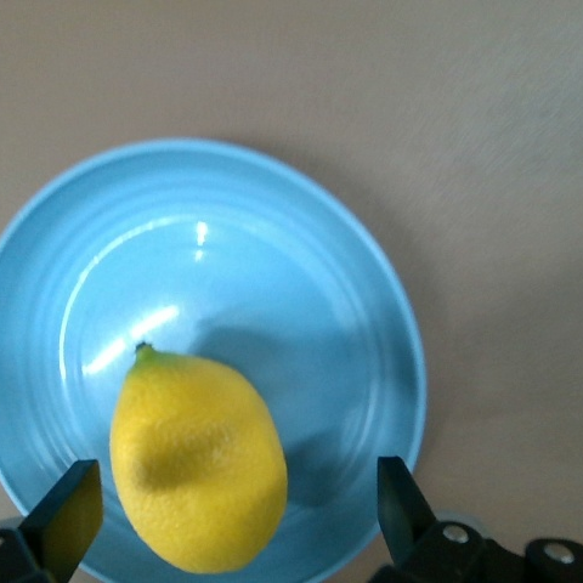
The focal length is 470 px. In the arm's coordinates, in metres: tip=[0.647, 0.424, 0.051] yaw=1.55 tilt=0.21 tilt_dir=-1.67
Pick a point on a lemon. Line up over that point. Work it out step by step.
Lemon: at (197, 460)
Where the gripper would land: (240, 464)
Offset right in the image ≈ -0.011 m
Offset up in the image ≈ 0.006 m
Image right, in the arm's axes = (cos(yaw), sin(yaw)) = (cos(1.55), sin(1.55)) = (0.021, 1.000)
Image up, in the arm's axes = (-sin(yaw), cos(yaw)) = (-1.000, 0.021)
Move = offset right × image right + offset up × image up = -0.011 × (0.021, 1.000) + 0.006 × (-1.000, 0.021) = (-0.006, -0.011) m
New position = tip + move = (0.647, 0.424) + (-0.006, -0.011) = (0.641, 0.413) m
Length of the move = √((-0.006)² + (-0.011)²) = 0.013 m
Lined up already (within 0.02 m)? 0.013 < 0.02, so yes
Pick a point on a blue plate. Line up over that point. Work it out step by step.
Blue plate: at (245, 244)
Where the gripper would land: (240, 464)
Offset right in the image ≈ -0.007 m
Offset up in the image ≈ 0.076 m
Image right, in the arm's axes = (cos(yaw), sin(yaw)) = (cos(1.55), sin(1.55)) = (0.021, 1.000)
Image up, in the arm's axes = (-sin(yaw), cos(yaw)) = (-1.000, 0.021)
Move = offset right × image right + offset up × image up = -0.007 × (0.021, 1.000) + 0.076 × (-1.000, 0.021) = (-0.076, -0.005) m
New position = tip + move = (0.647, 0.424) + (-0.076, -0.005) = (0.571, 0.419) m
Length of the move = √((-0.076)² + (-0.005)²) = 0.076 m
Lined up already (within 0.02 m)? 0.076 ≥ 0.02, so no
